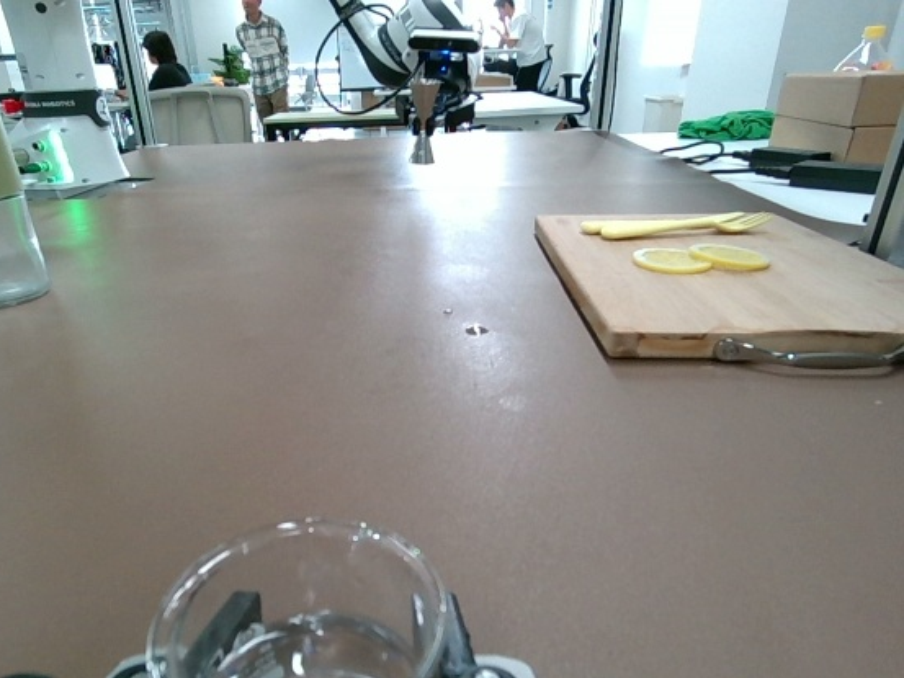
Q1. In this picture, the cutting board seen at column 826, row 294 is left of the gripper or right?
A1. right

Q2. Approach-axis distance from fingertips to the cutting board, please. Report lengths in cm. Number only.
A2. 26.2

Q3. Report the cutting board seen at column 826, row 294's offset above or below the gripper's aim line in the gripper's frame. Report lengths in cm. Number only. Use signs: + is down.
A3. -9.6

